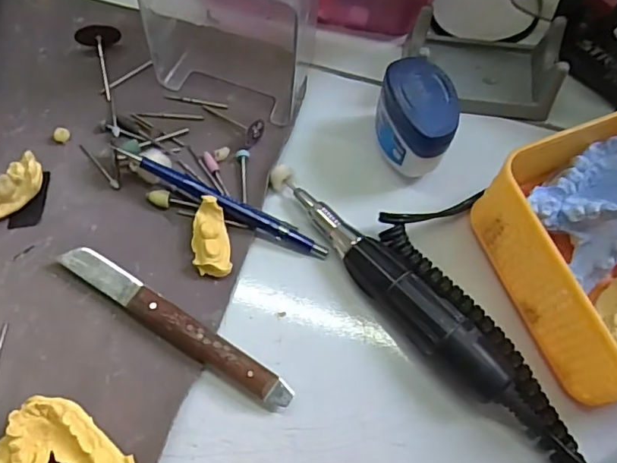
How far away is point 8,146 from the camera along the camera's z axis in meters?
0.330

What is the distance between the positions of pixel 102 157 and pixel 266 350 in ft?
0.526

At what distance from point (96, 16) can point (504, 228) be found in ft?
1.026

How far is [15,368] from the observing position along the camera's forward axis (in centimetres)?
28.1

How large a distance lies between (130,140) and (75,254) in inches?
3.20

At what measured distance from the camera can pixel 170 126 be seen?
1.121 feet

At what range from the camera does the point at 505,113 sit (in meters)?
0.352

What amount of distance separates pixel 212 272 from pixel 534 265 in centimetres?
17.1

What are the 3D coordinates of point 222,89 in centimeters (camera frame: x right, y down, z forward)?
(-5.8, -9.6, 35.7)

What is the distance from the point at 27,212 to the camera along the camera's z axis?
1.036 feet

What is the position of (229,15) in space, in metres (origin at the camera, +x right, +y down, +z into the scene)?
(-0.055, -0.149, 0.367)

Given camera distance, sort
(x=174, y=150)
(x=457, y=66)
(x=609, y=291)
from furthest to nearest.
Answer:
1. (x=457, y=66)
2. (x=174, y=150)
3. (x=609, y=291)

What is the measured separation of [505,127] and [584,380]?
170 millimetres

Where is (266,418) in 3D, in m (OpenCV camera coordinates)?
(-0.023, 0.100, 0.279)

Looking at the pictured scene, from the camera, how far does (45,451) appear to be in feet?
0.840

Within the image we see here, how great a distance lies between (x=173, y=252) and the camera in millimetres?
311

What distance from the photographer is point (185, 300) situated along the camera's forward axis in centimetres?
29.9

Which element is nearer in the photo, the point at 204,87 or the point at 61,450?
the point at 61,450

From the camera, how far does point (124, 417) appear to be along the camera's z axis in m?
0.273

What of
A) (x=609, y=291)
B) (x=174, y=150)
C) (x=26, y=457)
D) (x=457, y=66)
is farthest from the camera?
(x=457, y=66)

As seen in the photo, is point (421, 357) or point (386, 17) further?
point (386, 17)

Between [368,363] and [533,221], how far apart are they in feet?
0.368
